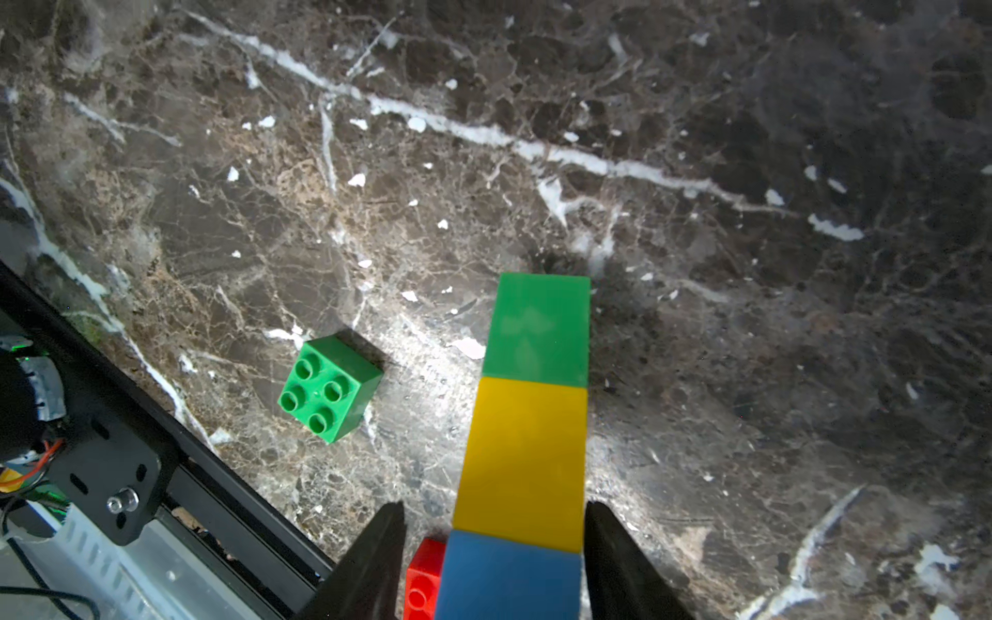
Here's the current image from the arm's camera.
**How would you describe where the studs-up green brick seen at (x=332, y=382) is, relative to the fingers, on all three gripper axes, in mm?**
68 left, 0 up and 57 forward

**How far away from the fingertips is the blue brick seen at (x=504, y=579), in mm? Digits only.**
21

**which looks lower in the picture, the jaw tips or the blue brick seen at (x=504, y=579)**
the blue brick seen at (x=504, y=579)

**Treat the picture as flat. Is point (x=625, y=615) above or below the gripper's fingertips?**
below

